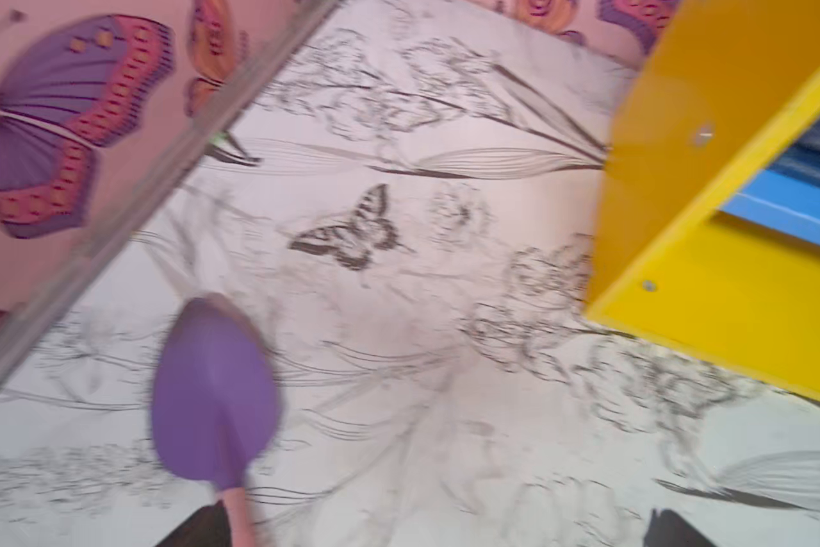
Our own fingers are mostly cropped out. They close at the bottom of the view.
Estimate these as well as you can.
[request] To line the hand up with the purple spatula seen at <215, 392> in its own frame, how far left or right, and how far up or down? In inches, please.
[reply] left 5.2 and down 3.2
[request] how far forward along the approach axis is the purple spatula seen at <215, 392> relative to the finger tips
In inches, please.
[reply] 5.8
